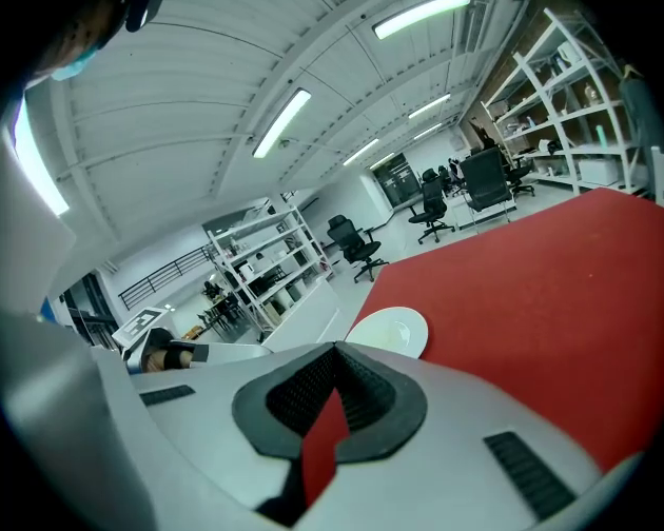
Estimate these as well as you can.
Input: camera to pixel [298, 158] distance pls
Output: approx. 1681 millimetres
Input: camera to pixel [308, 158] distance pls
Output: approx. 1629 millimetres
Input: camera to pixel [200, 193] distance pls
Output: approx. 1273 millimetres
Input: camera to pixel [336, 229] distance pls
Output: approx. 1329 millimetres
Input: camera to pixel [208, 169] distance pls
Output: approx. 1068 millimetres
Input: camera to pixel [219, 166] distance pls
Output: approx. 1133 millimetres
